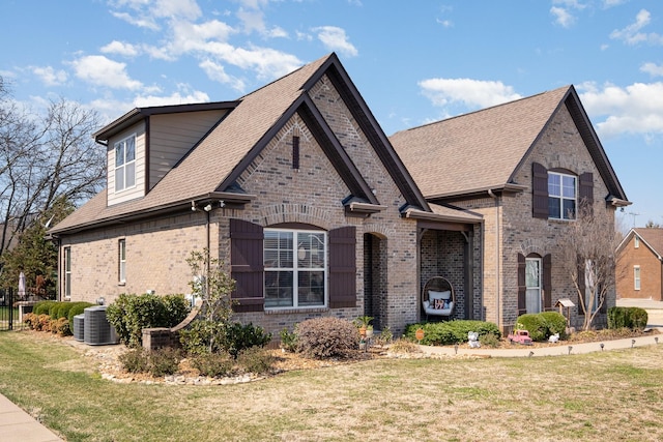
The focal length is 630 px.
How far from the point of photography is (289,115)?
604 inches

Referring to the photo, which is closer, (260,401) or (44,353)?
(260,401)

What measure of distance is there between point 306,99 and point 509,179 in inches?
293

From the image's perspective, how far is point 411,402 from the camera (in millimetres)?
9625

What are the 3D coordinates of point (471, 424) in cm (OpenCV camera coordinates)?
(185, 269, 834)

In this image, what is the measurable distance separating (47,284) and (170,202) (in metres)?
17.4

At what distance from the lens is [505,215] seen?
19891mm

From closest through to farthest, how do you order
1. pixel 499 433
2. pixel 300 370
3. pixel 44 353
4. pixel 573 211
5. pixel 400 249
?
pixel 499 433
pixel 300 370
pixel 44 353
pixel 400 249
pixel 573 211

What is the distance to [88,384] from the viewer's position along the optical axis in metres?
10.9

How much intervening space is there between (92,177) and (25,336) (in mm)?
26579

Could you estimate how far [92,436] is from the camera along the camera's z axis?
756cm

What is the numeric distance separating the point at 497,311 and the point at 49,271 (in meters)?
20.7

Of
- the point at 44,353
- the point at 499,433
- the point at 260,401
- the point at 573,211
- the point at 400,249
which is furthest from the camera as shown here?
the point at 573,211

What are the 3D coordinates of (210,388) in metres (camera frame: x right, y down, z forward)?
(-2.04, 2.83, 10.67)

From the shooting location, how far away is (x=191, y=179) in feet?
52.4

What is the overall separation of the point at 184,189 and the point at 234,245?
7.58ft

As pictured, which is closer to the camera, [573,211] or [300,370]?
[300,370]

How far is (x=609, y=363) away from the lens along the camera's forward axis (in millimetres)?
14148

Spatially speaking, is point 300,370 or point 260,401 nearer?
point 260,401

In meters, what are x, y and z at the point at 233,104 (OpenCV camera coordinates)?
(-3.11, -3.72, 20.11)

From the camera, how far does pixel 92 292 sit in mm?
21406

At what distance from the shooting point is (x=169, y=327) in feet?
46.9

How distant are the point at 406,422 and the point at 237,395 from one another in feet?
9.83
